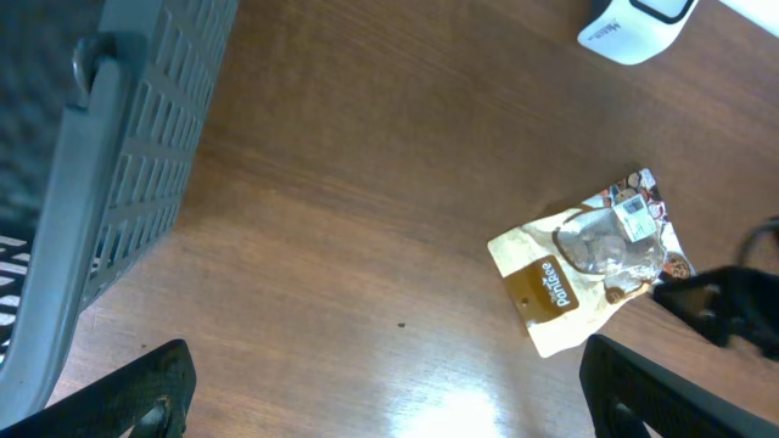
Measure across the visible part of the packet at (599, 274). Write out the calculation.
Real span ≈ 14.7 cm
Edge pixels: (569, 209), (616, 311)
Span in the image = √((616 - 569)² + (311 - 209)²) = 112 px
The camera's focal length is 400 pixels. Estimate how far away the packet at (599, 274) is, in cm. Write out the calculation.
Distance from the camera = focal length × real span / span in the image = 400 × 14.7 / 112 = 52.5 cm
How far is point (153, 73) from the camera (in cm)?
18.4
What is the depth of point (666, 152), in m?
0.505
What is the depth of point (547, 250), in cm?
47.9
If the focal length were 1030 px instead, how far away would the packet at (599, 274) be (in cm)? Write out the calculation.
Distance from the camera = focal length × real span / span in the image = 1030 × 14.7 / 112 = 135.2 cm
